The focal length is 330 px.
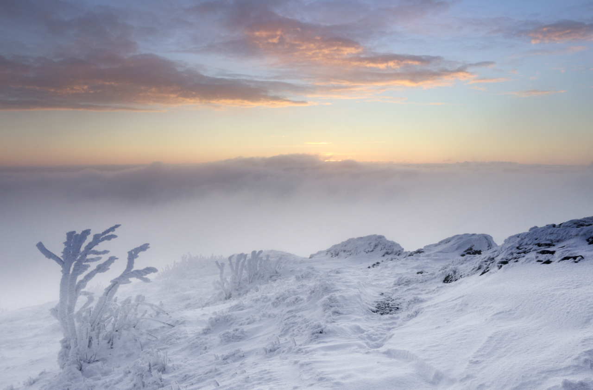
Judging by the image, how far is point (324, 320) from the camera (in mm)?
5070

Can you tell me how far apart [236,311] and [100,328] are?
8.02 ft

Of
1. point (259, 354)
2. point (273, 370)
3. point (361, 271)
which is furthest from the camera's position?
point (361, 271)

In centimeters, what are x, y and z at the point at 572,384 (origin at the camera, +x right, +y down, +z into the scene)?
(198, 137, 237)

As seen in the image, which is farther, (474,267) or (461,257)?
(461,257)

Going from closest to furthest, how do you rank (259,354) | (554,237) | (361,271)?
(259,354), (554,237), (361,271)

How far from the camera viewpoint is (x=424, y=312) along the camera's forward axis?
5145 mm

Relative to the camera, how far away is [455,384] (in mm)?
2895

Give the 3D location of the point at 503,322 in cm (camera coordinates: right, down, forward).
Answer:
(230, 142, 365)

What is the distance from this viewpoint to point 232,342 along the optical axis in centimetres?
530

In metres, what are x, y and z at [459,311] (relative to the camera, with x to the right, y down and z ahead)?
(2.27, 1.62, 4.58)

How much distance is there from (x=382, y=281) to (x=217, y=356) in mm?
4838

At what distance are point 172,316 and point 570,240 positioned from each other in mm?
7455

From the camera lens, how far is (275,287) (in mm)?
8828

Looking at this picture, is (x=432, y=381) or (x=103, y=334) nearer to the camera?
(x=432, y=381)

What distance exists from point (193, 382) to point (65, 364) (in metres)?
2.50

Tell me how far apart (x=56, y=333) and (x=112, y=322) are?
2.93 meters

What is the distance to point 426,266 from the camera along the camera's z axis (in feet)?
30.5

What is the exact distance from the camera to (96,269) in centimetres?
573

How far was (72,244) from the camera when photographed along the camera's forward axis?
5590 mm

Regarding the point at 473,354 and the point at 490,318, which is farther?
the point at 490,318

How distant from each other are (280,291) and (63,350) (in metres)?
3.96

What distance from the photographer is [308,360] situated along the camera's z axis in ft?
12.4
